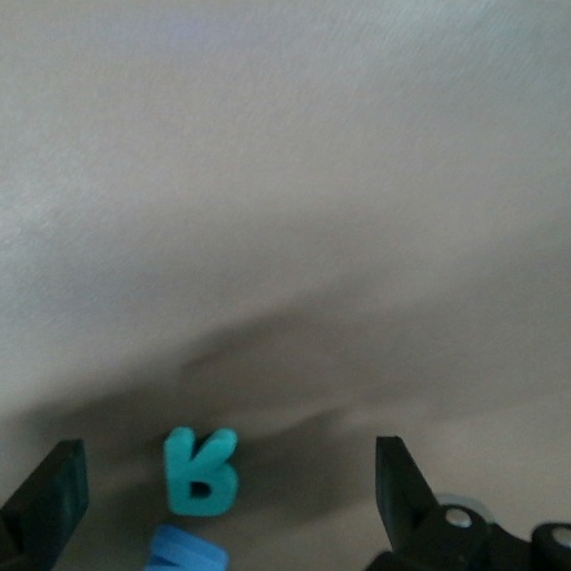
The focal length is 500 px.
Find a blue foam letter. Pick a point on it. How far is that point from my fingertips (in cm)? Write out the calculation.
Where the fingertips would meet: at (231, 445), depth: about 16.4 cm
Blue foam letter: at (203, 483), depth: about 19.5 cm
Ahead = object depth - fingertip depth = 19.5 - 16.4 = 3.1 cm
Right of the fingertips: about -1.3 cm
Down from the fingertips: about 2.7 cm
Total distance = sqrt(ahead^2 + right^2 + down^2) = sqrt(3.1^2 + (-1.3)^2 + 2.7^2) = 4.3 cm
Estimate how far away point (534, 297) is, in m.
0.165
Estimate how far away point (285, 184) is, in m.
0.164
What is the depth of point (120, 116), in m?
0.163
